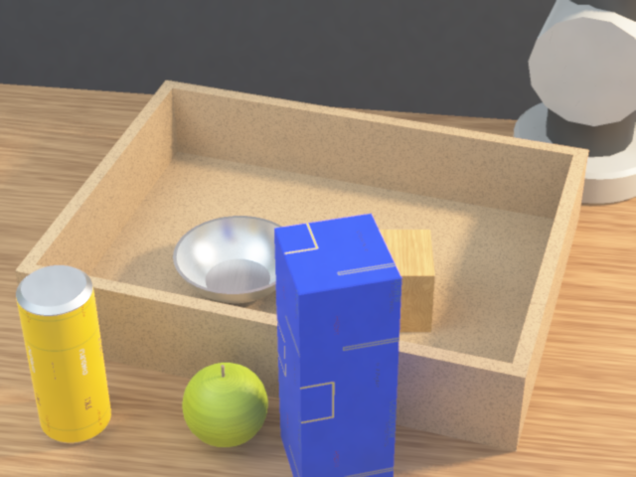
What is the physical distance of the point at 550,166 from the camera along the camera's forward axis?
1156mm

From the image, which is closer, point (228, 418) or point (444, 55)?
point (228, 418)

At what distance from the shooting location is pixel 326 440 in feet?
2.924

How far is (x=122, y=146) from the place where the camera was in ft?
3.790

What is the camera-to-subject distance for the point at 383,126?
3.889ft

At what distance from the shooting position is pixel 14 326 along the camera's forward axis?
3.544 feet

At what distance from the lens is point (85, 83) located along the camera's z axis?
5.437ft

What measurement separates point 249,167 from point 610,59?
0.353 m

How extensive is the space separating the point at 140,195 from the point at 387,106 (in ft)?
1.623

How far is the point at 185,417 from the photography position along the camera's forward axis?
957 mm

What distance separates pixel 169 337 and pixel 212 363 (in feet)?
0.126

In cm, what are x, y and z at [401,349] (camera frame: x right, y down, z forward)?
(6.1, 8.0, 94.5)

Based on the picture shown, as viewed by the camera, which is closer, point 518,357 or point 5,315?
point 518,357

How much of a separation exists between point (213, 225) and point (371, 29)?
1.654 feet

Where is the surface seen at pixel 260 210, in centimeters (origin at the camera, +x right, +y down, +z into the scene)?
(-5.2, -2.6, 120.1)

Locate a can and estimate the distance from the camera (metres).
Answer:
(65, 353), 0.916 metres

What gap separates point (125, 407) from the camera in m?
1.005

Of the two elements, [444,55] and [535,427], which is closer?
[535,427]
